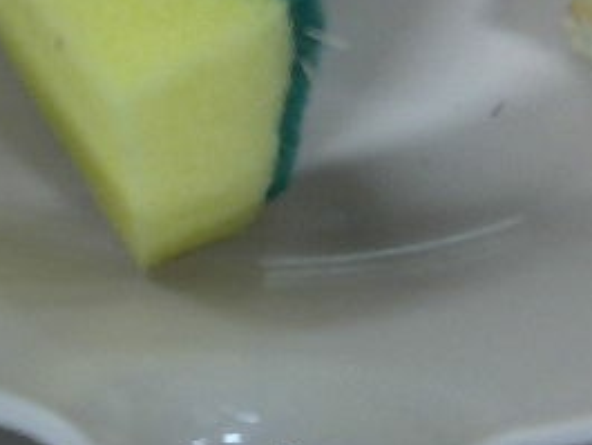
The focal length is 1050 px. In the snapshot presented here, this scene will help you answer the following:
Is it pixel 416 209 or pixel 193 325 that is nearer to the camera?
pixel 193 325

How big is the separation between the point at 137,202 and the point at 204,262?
0.023m

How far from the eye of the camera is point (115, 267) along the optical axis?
0.164 m

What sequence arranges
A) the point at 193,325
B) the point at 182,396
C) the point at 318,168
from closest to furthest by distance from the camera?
1. the point at 182,396
2. the point at 193,325
3. the point at 318,168

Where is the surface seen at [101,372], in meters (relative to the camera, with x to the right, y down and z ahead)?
(-0.025, 0.020, 0.135)

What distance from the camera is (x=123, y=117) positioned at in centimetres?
13.3

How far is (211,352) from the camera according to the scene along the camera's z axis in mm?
143

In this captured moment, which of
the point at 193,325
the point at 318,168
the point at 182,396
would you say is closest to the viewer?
the point at 182,396

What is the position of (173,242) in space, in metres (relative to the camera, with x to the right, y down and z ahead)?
(-0.019, 0.003, 0.163)

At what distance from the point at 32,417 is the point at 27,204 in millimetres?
49

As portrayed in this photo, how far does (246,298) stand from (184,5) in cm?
5.2

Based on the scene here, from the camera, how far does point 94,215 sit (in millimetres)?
168

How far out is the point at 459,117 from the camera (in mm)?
183

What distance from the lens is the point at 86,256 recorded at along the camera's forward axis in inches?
6.49

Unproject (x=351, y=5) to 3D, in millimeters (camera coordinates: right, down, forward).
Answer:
(9, -37, 181)

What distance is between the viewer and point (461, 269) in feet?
0.579

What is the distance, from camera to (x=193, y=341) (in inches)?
5.79

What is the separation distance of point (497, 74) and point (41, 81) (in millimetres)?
78

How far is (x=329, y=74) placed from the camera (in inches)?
7.19

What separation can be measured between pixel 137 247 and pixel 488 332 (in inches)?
2.13

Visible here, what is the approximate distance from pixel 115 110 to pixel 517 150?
79 mm

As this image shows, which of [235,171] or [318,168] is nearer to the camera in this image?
[235,171]
